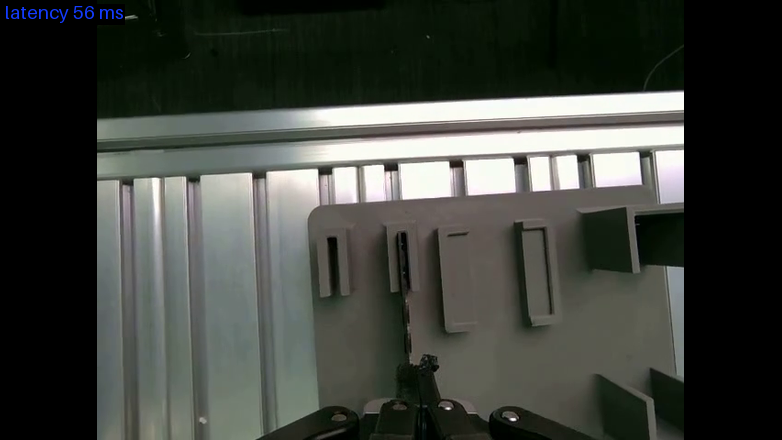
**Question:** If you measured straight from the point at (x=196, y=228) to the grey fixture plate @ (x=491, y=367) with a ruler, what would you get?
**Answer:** Approx. 7.5 inches

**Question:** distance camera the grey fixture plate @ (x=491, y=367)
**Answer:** Approx. 8.2 inches

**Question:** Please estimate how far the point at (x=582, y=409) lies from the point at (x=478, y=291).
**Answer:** Approx. 3.6 inches

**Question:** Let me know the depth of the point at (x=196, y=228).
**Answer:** Approx. 8.5 inches

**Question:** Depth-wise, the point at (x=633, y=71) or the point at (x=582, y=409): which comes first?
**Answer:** The point at (x=582, y=409)

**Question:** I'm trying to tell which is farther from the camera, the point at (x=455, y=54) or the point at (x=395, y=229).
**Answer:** The point at (x=455, y=54)

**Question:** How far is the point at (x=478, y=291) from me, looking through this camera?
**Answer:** Approx. 8.3 inches

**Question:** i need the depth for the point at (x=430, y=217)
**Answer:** Approx. 8.3 inches

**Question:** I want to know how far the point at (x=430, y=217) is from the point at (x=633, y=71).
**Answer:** Approx. 47.8 inches

